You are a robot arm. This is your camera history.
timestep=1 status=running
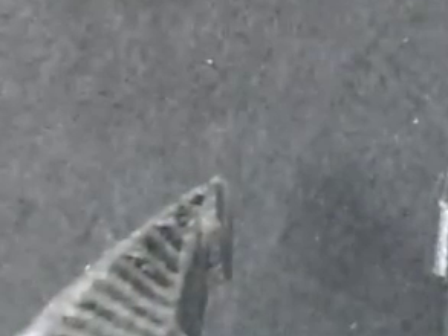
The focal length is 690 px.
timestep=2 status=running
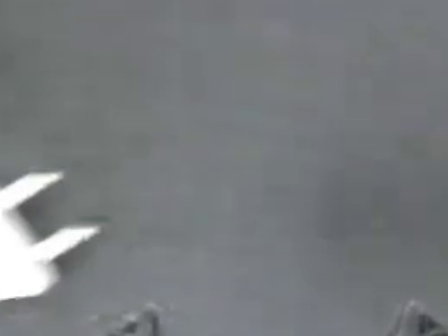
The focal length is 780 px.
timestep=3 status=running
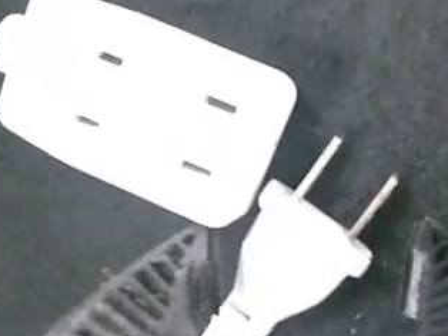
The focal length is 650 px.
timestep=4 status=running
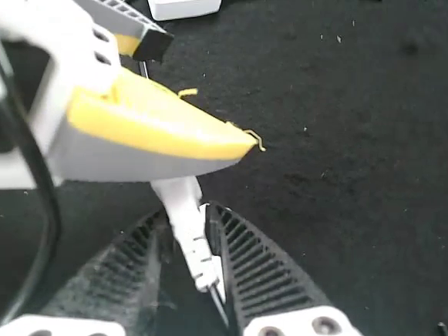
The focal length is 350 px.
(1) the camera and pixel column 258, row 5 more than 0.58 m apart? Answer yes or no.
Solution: no
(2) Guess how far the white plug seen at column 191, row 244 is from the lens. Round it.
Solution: 0.12 m
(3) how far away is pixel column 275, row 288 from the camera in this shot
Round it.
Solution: 0.09 m
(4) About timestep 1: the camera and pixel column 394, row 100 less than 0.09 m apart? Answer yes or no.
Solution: no
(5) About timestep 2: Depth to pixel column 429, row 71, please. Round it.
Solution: 0.15 m
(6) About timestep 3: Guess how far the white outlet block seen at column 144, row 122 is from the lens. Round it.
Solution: 0.12 m
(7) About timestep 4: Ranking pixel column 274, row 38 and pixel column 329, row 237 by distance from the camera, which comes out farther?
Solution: pixel column 274, row 38
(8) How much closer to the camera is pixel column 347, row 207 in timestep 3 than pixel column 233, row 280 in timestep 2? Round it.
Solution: 0.04 m
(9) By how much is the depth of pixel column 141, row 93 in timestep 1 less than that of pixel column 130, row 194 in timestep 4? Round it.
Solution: 0.06 m
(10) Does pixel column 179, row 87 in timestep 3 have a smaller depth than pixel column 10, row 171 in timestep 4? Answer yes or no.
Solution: no
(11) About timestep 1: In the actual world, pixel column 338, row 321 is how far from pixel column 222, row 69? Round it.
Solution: 0.06 m
